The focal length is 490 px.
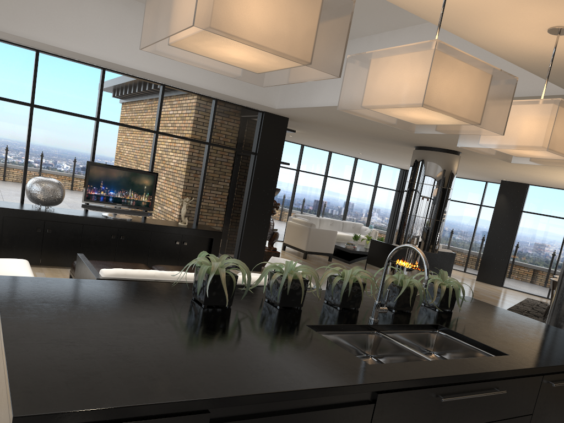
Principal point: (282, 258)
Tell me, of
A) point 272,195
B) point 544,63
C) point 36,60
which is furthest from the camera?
point 272,195

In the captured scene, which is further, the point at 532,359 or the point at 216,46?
the point at 532,359

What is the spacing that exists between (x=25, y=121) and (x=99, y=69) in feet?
4.00

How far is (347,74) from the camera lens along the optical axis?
2.29 metres

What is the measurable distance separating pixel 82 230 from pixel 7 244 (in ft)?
2.89

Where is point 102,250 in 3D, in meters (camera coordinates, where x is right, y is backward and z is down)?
(-2.46, -6.65, -0.11)

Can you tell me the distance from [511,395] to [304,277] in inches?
41.3

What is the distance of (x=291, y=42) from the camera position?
5.05 feet

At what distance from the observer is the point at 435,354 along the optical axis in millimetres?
2614

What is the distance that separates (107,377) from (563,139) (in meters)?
2.37

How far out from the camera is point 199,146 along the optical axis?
25.4 ft

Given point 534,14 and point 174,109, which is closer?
point 534,14

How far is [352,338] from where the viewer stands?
7.53 ft

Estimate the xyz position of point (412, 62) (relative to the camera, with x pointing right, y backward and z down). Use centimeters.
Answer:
(52, -195, -78)

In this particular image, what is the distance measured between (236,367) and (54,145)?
6246 millimetres

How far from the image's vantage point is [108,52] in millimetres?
6178

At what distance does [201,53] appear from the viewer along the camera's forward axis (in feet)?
5.97

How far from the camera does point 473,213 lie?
14392mm

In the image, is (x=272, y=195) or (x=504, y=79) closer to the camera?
(x=504, y=79)

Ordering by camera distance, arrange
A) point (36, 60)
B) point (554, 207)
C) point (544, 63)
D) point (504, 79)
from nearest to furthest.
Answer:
point (504, 79), point (544, 63), point (36, 60), point (554, 207)

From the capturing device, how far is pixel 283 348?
5.82ft

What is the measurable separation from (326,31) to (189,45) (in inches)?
19.6

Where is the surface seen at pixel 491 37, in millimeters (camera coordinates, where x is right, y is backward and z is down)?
(1261, -2934, -1333)
